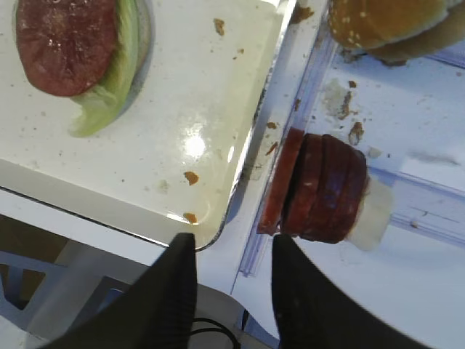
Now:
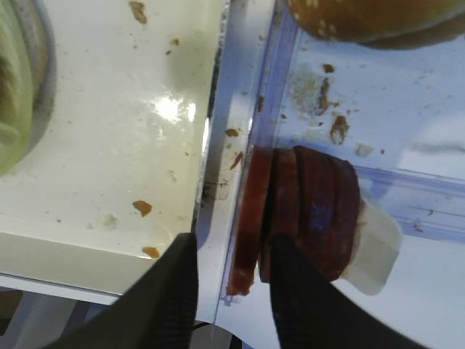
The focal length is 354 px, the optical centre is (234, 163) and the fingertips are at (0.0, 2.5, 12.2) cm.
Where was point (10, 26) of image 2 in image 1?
[132, 22]
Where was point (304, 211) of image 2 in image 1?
[323, 172]
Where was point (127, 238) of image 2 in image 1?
[173, 203]
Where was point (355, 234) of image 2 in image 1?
[360, 202]
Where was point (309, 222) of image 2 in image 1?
[326, 182]
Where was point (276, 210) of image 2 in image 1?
[303, 168]
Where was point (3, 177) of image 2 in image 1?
[89, 137]
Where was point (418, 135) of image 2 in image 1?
[418, 146]
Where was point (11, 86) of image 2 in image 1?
[122, 64]
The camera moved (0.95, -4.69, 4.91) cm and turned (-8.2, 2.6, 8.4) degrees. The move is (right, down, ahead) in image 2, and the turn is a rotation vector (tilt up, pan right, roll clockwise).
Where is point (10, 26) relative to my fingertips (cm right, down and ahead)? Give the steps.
Match in image 1: (132, 22)
Lens distortion: small
Without the rotation = (132, 22) rotated by (8.2, -2.6, -8.4) degrees = (81, -24)
Shift in x = 81 - 10 = 71 px
Pixels from centre = 81 - 234 = -153 px
Depth = (focal length * move right - pixels from centre * move ahead) / shift = (354 * 0.95 - (-153) * 4.91) / 71 = (336.3 - (-751.23)) / 71 = 1087.53 / 71 = 15.3 cm
Right of the camera = (x - centre x) * depth / focal length = (10 - 234) * 15.3 / 354 = -9.7 cm
Down from the camera = (y - centre y) * depth / focal length = (26 - 163) * 15.3 / 354 = -5.9 cm
From the fingertips = (right, down, depth) - fingertips = (-9.7, -5.9, 15.3) - (0.0, 2.5, 12.2) = (-9.7, -8.4, 3.1) cm
If I closed now, would that point be between the fingertips? no
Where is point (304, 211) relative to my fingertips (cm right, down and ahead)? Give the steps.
Match in image 1: (323, 172)
Lens distortion: small
Without the rotation = (323, 172) rotated by (8.2, -2.6, -8.4) degrees = (304, 110)
Shift in y = 110 - 211 = -101 px
Pixels from centre = 110 - 163 = -53 px
Depth = (focal length * move down - pixels from centre * move ahead) / shift = (354 * (-4.69) - (-53) * 4.91) / (-101) = (-1660.26 - (-260.23)) / (-101) = -1400.03 / (-101) = 13.9 cm
Right of the camera = (x - centre x) * depth / focal length = (304 - 234) * 13.9 / 354 = 2.7 cm
Down from the camera = (y - centre y) * depth / focal length = (211 - 163) * 13.9 / 354 = 1.9 cm
From the fingertips = (right, down, depth) - fingertips = (2.7, 1.9, 13.9) - (0.0, 2.5, 12.2) = (2.7, -0.6, 1.7) cm
If I closed now, would that point be between the fingertips? no
